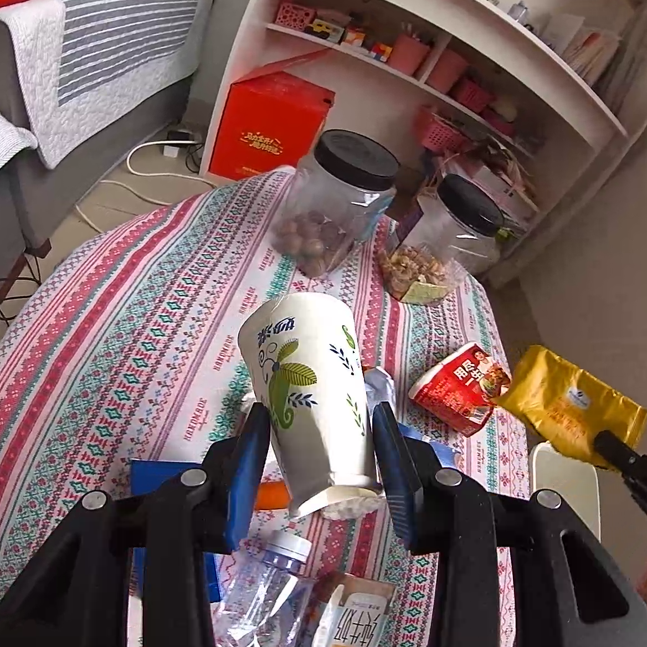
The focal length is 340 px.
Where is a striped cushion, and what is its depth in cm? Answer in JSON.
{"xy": [121, 361], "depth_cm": 27.0}
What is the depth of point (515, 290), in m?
1.053
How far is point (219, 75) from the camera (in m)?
0.879
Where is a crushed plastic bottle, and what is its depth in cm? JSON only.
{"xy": [262, 609], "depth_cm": 19.0}
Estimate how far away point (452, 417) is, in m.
0.323
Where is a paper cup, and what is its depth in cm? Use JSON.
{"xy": [299, 346], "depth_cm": 11.8}
